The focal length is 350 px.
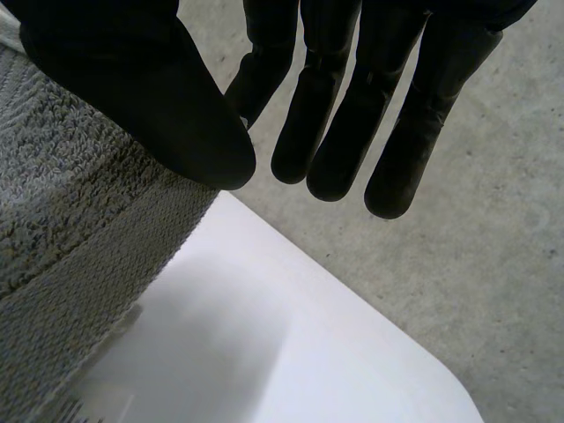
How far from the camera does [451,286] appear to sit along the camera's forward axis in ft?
1.565

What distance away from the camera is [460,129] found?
1.486 ft

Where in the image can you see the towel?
[62,229]

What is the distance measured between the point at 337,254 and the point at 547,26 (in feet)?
1.265

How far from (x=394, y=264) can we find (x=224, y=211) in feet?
0.817

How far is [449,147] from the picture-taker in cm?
45.8

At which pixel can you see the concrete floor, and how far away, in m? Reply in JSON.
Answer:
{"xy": [476, 248], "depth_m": 0.465}

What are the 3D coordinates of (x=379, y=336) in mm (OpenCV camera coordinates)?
(121, 154, 416)

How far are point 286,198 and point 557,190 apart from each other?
35.1cm

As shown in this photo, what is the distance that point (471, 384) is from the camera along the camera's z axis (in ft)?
1.594

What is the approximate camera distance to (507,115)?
440 mm

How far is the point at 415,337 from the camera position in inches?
19.44

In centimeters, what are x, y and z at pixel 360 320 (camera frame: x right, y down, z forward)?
(10.0, 13.6, 42.3)

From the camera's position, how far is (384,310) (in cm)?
49.9

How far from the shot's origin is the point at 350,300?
45.8 centimetres

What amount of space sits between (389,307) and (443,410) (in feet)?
0.532
